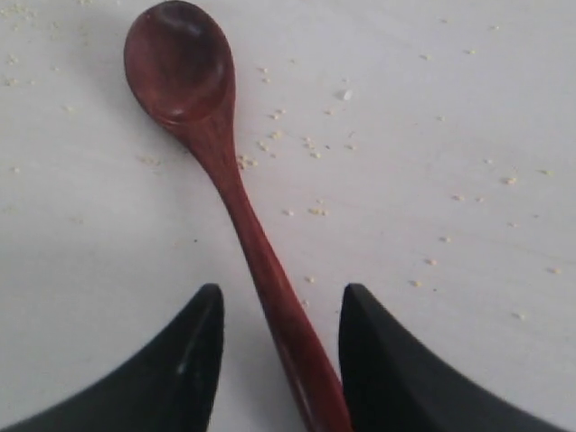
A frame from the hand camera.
Query: which one is more distant the spot at (211, 181) or the spot at (326, 417)
Result: The spot at (211, 181).
Query: Give the depth of the spot at (411, 392) relative to the camera. Answer in metres.
Result: Approximately 0.071 metres.
Query: Guess how far the spot at (170, 365) is from the lens. Answer in metres.
Result: Approximately 0.079 metres.
Query: Report the depth value at the spot at (127, 68). Answer in metres.
Result: Approximately 0.171 metres.
Query: So how far away from us is the spot at (493, 341) in this picture in metres?
Result: Approximately 0.149 metres.
Query: So how far away from us is the spot at (45, 41) in this picture in metres?
Result: Approximately 0.193 metres.
Query: Q: distance between the spot at (493, 341) and the spot at (170, 365) in metres?
Result: Approximately 0.113 metres.
